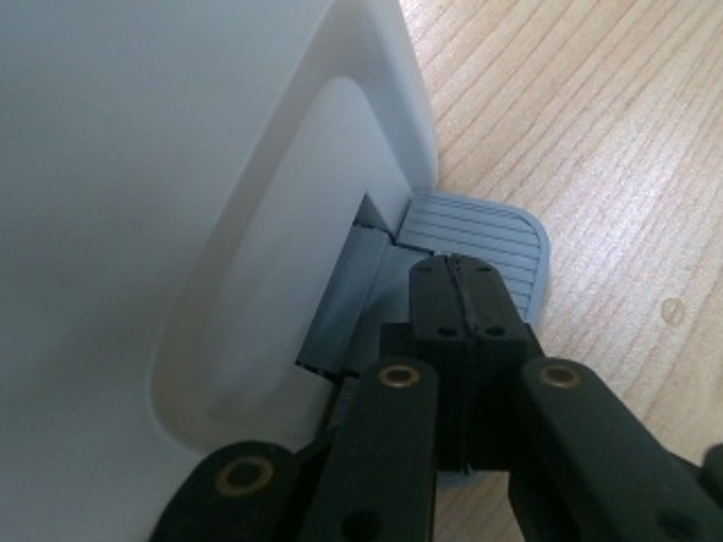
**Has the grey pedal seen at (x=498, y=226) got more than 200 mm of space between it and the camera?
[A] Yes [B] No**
[B] No

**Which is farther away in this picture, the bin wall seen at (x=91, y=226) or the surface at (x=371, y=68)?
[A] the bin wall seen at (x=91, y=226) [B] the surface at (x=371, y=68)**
[B] the surface at (x=371, y=68)

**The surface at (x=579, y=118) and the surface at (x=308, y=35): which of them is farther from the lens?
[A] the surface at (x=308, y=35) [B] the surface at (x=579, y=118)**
[B] the surface at (x=579, y=118)

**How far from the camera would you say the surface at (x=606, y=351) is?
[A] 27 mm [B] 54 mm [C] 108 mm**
[C] 108 mm

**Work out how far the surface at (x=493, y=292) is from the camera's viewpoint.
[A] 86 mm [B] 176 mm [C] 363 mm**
[A] 86 mm

